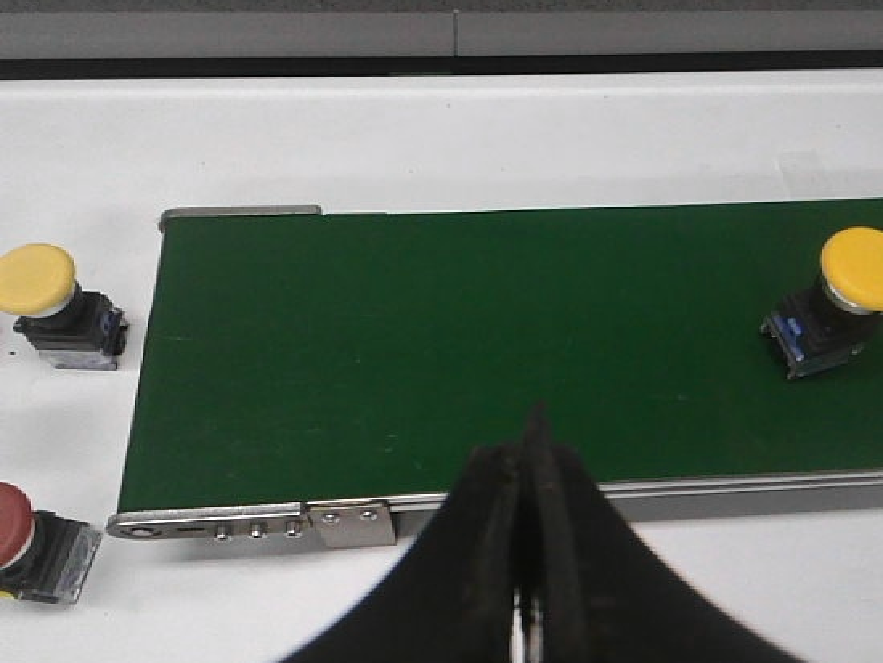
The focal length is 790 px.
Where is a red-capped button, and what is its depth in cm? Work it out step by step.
Pixel: (16, 509)
Edge pixels: (16, 487), (16, 557)
Size in pixels = 557 - 487 = 70 px
Actual size ≈ 2.8 cm
Distance from the camera = focal length × actual size / size in pixels = 790 × 2.8 / 70 = 31.6 cm
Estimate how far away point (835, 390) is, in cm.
37.0
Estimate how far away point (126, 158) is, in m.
0.492
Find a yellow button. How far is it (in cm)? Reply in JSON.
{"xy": [869, 265], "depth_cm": 32.7}
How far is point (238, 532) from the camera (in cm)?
33.7
